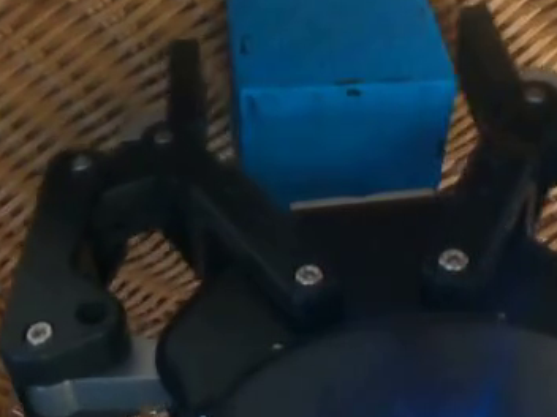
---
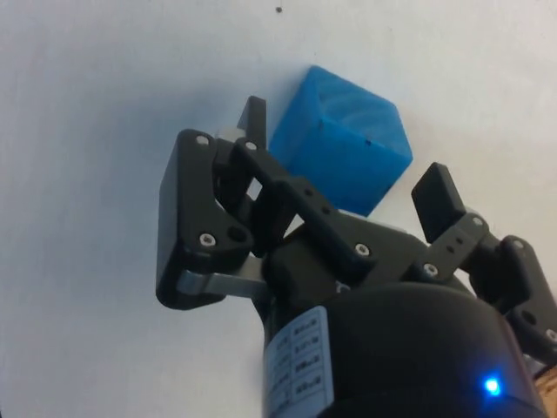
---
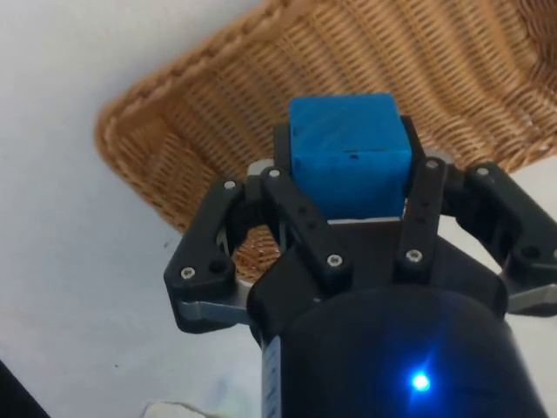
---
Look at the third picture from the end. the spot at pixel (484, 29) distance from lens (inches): 9.0
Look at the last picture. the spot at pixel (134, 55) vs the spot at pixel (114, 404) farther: spot at pixel (114, 404)
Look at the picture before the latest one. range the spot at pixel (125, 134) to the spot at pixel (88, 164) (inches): 1.2
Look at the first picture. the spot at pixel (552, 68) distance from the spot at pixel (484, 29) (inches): 2.8
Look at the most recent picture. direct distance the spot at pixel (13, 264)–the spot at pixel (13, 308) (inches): 2.7
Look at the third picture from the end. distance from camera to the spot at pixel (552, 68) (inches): 11.4
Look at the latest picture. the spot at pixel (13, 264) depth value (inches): 19.5
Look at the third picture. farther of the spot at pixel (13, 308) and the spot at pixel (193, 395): spot at pixel (193, 395)
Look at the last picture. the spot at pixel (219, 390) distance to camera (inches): 25.6
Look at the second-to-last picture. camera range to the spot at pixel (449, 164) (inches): 11.4
